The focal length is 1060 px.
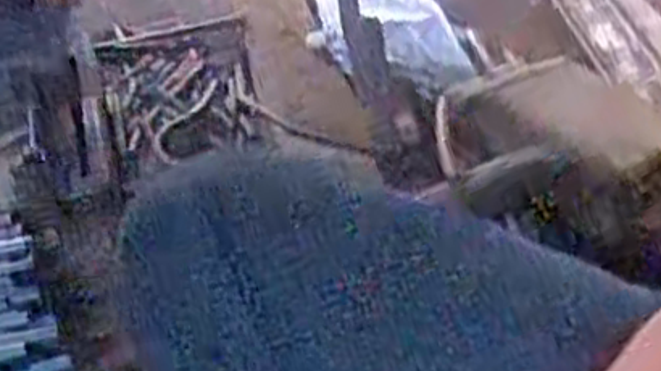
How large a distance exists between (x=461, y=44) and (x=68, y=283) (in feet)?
2.56

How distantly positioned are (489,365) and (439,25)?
20.88 inches

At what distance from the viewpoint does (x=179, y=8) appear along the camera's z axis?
1.89m

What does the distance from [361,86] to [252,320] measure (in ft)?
1.20

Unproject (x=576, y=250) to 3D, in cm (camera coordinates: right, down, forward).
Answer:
(28.0, 7.5, 125.7)

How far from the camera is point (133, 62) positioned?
1.60 meters

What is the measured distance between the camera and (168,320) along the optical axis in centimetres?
109.1

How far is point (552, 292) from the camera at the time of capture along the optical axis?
4.057ft

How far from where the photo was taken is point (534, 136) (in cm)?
145.2

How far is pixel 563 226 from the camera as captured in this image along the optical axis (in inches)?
49.32

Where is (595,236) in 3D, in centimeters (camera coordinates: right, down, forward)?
(30.3, 5.8, 126.4)

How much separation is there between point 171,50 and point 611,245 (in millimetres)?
714

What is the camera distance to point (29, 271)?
44.94 inches

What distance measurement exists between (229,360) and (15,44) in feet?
2.40

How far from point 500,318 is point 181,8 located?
0.93 metres

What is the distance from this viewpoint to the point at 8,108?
4.638 ft

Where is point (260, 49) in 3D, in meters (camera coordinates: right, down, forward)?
(-0.095, -0.184, 1.428)

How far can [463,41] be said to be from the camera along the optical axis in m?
1.65

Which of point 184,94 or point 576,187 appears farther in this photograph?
point 184,94
